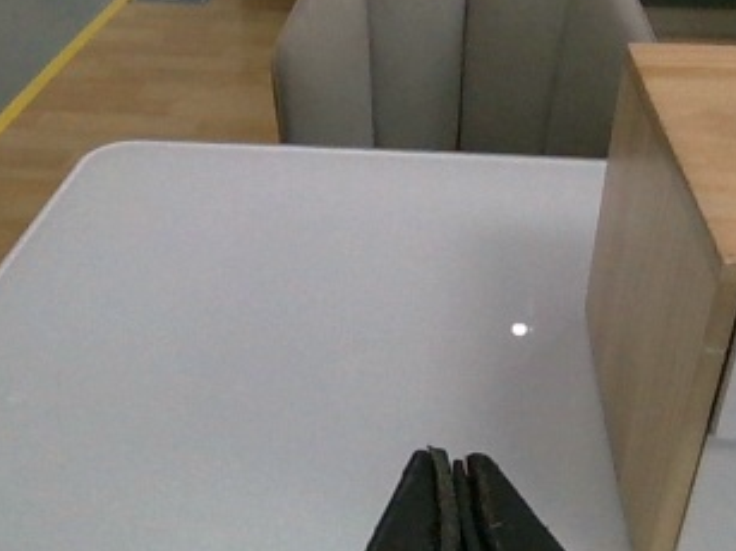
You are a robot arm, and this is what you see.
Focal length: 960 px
Q1. How far is the surface at [363, 49] beyond the surface at [329, 355] as seen from the camera?
A1. roughly 0.388 m

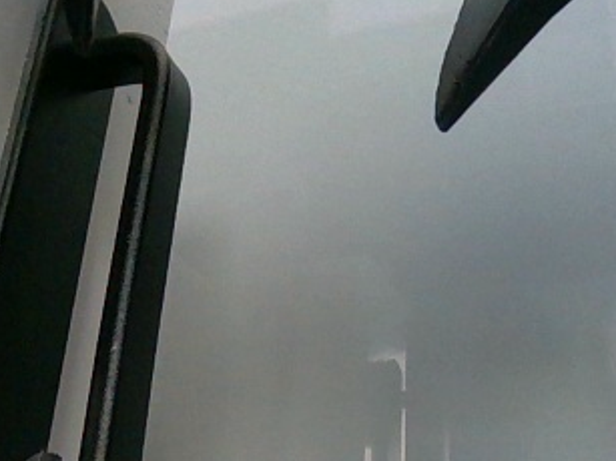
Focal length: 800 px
Q2. How far is the surface at [295, 141] beyond the surface at [127, 213] as seen from the camera?
A2. roughly 0.226 m

